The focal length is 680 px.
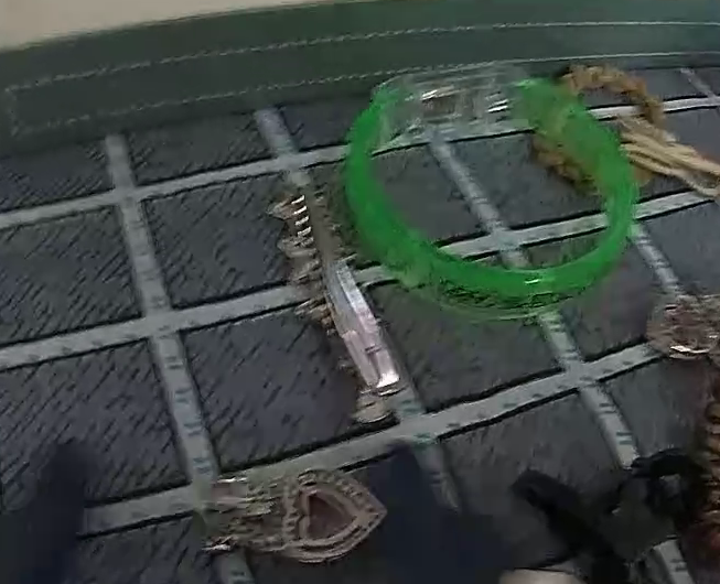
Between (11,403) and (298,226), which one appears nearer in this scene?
(11,403)

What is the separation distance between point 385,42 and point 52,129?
9.4cm

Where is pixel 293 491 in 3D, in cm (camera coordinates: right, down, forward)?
(-1.2, 3.8, 12.4)

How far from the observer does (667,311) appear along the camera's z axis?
0.16m

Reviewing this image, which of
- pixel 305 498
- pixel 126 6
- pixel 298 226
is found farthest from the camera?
pixel 126 6

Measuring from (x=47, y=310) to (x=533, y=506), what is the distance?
11.1 centimetres

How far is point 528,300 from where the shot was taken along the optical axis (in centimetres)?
15.1

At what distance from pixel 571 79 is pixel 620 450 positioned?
124 millimetres

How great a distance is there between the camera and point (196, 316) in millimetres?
144

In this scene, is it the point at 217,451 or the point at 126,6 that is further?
the point at 126,6

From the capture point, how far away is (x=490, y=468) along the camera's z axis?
0.13m

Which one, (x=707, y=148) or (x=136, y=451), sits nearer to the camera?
(x=136, y=451)

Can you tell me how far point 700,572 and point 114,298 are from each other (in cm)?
14.3

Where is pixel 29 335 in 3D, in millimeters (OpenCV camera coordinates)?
(-71, 10, 134)

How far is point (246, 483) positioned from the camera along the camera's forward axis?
12.4cm

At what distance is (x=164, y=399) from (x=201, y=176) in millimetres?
63

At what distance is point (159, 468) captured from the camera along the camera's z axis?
0.404ft

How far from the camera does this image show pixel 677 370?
0.15 m

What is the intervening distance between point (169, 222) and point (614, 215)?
10.9 centimetres

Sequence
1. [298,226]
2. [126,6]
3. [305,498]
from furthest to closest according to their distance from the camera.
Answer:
1. [126,6]
2. [298,226]
3. [305,498]

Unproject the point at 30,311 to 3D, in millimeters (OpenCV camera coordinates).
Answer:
(-72, 5, 137)

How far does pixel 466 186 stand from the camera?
0.18 metres

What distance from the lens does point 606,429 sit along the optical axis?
142mm
